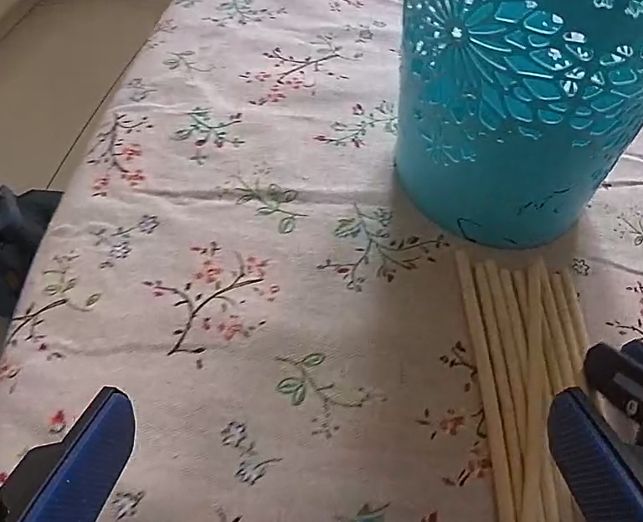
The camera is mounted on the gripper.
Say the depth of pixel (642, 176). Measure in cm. 25.9 cm
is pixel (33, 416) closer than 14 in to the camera yes
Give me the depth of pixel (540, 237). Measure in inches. 8.7 in
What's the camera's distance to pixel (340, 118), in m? 0.272 m
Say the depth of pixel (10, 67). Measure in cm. 102.3 cm
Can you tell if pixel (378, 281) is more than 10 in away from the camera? no
